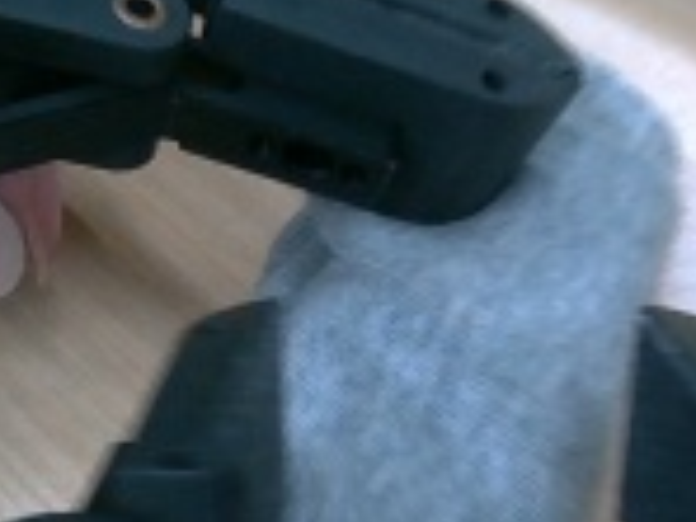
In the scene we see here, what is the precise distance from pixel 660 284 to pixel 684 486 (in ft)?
0.215

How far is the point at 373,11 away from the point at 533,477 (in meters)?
0.051

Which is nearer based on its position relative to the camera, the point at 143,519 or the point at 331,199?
the point at 143,519

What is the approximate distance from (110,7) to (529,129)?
4.3 centimetres

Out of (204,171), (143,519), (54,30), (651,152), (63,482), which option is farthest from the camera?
(204,171)

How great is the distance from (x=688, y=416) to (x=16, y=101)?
0.225 ft

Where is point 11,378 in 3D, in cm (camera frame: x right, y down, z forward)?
(-5.2, 1.8, 15.7)

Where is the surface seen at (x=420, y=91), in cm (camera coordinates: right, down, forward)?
(0.8, -1.8, 10.9)

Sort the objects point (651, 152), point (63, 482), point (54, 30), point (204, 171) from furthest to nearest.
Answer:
1. point (204, 171)
2. point (63, 482)
3. point (651, 152)
4. point (54, 30)

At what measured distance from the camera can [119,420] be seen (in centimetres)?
15.0

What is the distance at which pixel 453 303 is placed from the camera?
0.339 ft

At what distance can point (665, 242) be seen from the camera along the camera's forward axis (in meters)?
0.130

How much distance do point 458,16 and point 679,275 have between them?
5.2 centimetres

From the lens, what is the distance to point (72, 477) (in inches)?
5.80

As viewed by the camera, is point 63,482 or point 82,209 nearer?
point 63,482

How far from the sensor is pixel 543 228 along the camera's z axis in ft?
0.349

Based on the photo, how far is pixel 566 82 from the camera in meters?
0.106

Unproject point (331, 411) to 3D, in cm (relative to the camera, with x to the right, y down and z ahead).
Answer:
(-0.2, 1.4, 9.7)

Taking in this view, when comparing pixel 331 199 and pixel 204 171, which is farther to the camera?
pixel 204 171

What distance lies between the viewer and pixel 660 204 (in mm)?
120

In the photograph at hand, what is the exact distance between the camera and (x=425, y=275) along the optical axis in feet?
0.340

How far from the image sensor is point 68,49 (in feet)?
0.318
